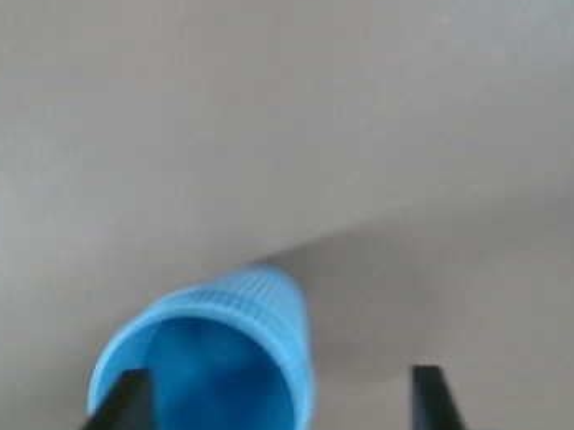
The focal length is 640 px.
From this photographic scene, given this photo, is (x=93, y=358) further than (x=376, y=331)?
Yes

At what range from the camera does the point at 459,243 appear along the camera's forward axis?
1.142 ft

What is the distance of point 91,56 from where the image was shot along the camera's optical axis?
0.359 m

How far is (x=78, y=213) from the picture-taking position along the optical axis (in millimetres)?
375

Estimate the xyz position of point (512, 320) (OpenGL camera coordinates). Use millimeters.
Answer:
(125, -58, -351)

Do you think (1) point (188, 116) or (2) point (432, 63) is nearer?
(2) point (432, 63)

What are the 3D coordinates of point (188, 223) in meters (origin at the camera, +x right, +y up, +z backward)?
(-0.055, -0.004, -0.367)

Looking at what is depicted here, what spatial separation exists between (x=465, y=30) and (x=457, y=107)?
0.042 meters

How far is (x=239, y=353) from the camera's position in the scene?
35.7 centimetres

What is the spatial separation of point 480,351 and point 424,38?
0.175 metres

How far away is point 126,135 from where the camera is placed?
0.364 metres

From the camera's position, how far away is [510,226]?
343 millimetres

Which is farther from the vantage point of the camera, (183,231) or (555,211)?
(183,231)

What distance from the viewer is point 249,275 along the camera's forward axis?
333 millimetres

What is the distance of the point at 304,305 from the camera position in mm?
365

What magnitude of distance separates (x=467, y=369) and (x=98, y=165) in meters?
0.238

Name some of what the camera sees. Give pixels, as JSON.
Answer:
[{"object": "cup", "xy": [213, 414]}]

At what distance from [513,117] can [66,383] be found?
0.979 feet
